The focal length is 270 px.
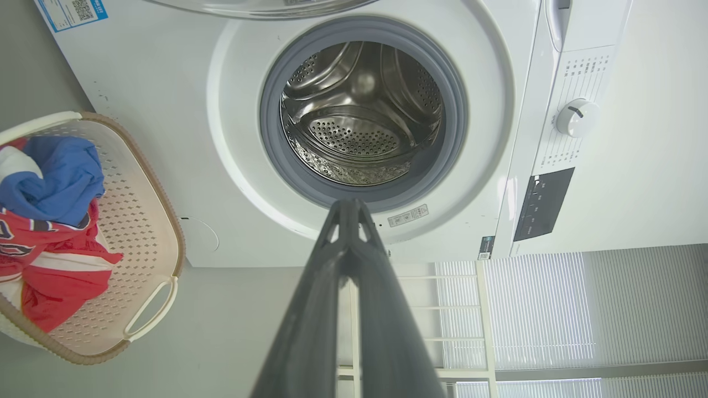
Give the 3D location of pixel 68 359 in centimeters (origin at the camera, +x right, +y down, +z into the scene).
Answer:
(-32.3, 19.3, 28.7)

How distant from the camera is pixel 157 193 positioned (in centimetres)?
45.0

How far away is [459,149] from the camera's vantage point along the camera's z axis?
1.522ft

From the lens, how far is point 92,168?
0.325 metres

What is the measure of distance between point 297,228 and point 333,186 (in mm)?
119

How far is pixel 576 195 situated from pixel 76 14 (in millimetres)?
884

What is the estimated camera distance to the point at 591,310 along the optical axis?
1.521 m

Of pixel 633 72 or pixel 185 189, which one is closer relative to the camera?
pixel 633 72

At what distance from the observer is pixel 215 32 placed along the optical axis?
375mm

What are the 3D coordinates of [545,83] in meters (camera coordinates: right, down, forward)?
(0.280, -0.155, 0.381)

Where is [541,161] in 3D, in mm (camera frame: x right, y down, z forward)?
(322, -50, 453)

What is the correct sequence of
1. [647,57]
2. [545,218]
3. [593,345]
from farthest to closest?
1. [593,345]
2. [545,218]
3. [647,57]

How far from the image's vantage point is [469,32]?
36.9cm

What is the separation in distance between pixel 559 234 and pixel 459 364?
1551mm

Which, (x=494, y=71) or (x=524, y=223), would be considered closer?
(x=494, y=71)

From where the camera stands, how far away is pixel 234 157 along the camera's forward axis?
1.645ft

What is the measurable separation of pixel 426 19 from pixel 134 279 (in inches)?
24.44

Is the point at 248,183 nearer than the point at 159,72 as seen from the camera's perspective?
No

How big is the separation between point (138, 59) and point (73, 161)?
0.194 m

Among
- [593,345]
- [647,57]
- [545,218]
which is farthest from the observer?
[593,345]

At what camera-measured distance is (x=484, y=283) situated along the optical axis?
1.739 meters

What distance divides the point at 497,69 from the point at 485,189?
0.652 ft

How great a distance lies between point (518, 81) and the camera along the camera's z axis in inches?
14.96
